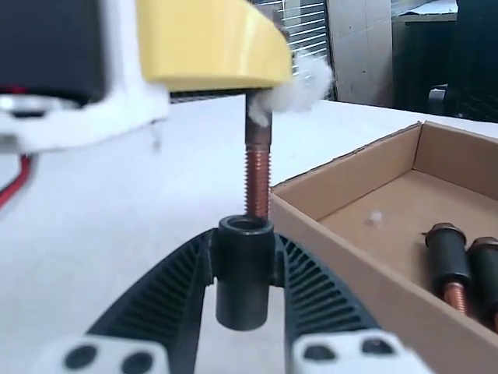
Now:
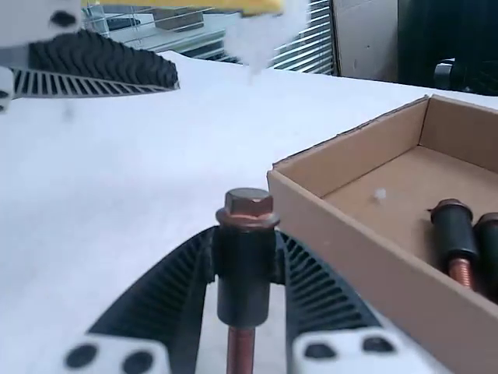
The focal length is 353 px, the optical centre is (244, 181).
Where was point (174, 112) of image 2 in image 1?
[174, 134]
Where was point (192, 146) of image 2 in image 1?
[191, 168]
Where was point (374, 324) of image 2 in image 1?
on the gripper
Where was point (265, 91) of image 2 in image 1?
hidden
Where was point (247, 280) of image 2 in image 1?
moved
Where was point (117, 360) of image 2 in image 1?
on the gripper
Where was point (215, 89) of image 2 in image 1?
[214, 113]
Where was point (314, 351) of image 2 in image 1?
on the gripper
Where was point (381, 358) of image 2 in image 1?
on the gripper
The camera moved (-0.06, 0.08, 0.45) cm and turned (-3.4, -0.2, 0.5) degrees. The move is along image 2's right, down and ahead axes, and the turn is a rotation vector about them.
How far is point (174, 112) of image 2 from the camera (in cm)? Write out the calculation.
In image 1: (174, 134)
Lens distortion: small
Without the rotation = (174, 134) rotated by (3.4, 0.2, -0.5) degrees = (174, 113)
Shift in y = 113 - 112 = 1 px, too small to triangulate
Estimated depth ~ 44.5 cm
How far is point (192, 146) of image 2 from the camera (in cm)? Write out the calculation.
In image 1: (191, 168)
Lens distortion: small
Without the rotation = (191, 168) rotated by (3.4, 0.2, -0.5) degrees = (192, 147)
Shift in y = 147 - 146 = 1 px, too small to triangulate
Estimated depth ~ 35.6 cm
